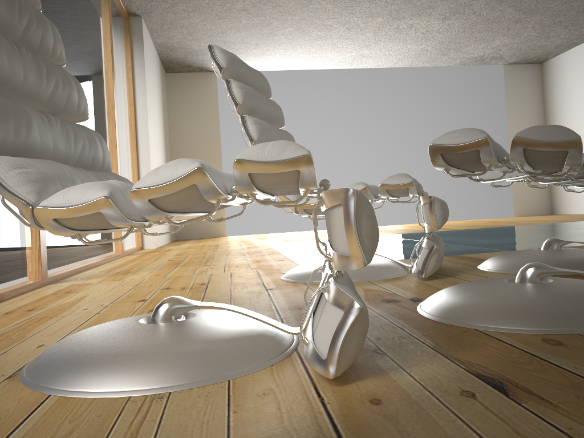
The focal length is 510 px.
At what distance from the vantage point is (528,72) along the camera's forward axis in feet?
26.8

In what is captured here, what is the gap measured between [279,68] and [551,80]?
4.29 metres

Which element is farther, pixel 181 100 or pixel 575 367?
pixel 181 100

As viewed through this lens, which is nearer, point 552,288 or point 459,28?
point 552,288

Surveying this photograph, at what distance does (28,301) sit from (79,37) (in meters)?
2.13

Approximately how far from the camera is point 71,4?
3.23 meters

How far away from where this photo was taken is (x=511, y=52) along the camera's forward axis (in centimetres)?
748

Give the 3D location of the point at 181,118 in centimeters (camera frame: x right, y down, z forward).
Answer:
(-162, -125, 743)

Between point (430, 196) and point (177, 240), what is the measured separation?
5842mm

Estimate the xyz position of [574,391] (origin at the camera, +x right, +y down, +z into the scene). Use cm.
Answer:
(39, 26, 69)

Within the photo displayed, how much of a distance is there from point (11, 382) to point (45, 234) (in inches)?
68.5

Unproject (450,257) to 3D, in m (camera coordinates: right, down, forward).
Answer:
(0.79, 0.27, 2.54)

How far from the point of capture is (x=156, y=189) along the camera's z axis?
779 millimetres

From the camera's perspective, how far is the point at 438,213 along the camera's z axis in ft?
5.80

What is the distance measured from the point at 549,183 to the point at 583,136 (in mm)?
6140

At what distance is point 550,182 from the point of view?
213 cm

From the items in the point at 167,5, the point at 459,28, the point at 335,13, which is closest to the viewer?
the point at 167,5

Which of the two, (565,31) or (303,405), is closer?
(303,405)

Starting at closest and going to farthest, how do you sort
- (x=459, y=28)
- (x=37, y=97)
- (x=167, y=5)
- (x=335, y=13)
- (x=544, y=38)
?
1. (x=37, y=97)
2. (x=167, y=5)
3. (x=335, y=13)
4. (x=459, y=28)
5. (x=544, y=38)

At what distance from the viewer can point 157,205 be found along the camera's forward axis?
0.82 m

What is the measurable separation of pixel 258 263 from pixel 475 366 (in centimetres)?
212

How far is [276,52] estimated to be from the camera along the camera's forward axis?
6.80 meters

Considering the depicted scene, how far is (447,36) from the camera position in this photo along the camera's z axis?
21.6ft
